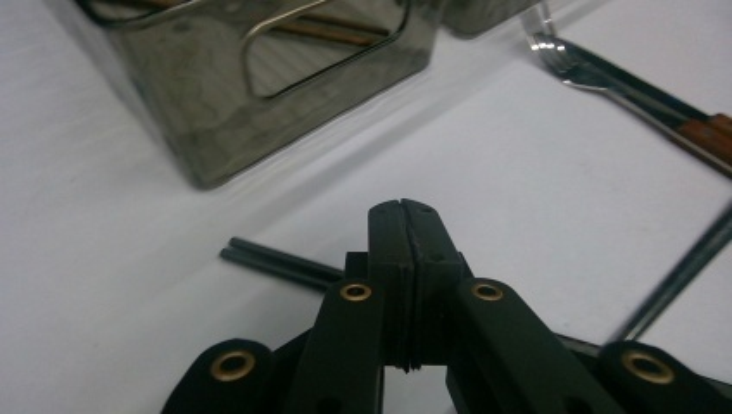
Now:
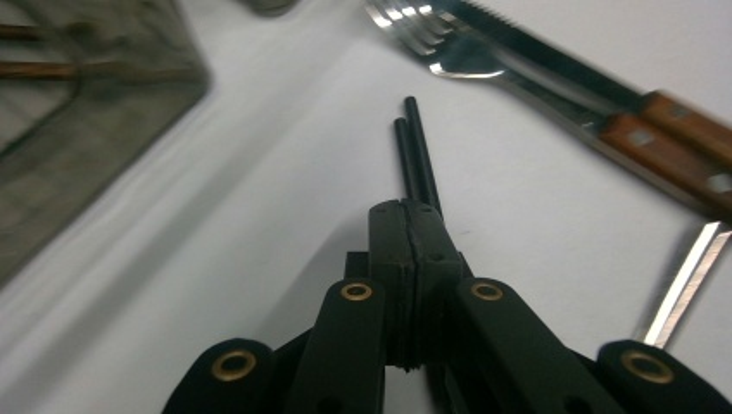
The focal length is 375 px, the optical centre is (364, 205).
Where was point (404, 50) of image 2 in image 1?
[547, 69]
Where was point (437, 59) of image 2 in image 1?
[568, 77]
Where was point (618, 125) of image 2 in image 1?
[691, 125]
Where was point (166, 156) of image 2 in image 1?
[402, 92]
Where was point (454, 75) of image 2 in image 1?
[579, 85]
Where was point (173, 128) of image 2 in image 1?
[406, 80]
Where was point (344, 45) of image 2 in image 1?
[508, 60]
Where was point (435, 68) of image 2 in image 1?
[566, 81]
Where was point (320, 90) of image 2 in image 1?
[493, 79]
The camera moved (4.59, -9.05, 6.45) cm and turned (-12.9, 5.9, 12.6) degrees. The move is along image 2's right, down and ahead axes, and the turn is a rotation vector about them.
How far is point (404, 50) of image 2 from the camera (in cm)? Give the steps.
In image 1: (547, 69)
Lens distortion: small
With the camera's turn undone = (547, 69) rotated by (12.9, -5.9, -12.6) degrees = (475, -66)
Shift in y = -66 - 50 = -116 px
Pixels from centre = -66 - 205 = -271 px
Depth = (focal length × move down - pixels from centre × move ahead) / shift = (375 × (-9.05) - (-271) × 6.45) / (-116) = (-3393.75 - (-1747.95)) / (-116) = -1645.8 / (-116) = 14.2 cm
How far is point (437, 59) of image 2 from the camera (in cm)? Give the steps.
In image 1: (568, 77)
Lens distortion: small
With the camera's turn undone = (568, 77) rotated by (12.9, -5.9, -12.6) degrees = (498, -60)
Shift in y = -60 - 59 = -119 px
Pixels from centre = -60 - 205 = -265 px
Depth = (focal length × move down - pixels from centre × move ahead) / shift = (375 × (-9.05) - (-265) × 6.45) / (-119) = (-3393.75 - (-1709.25)) / (-119) = -1684.5 / (-119) = 14.2 cm
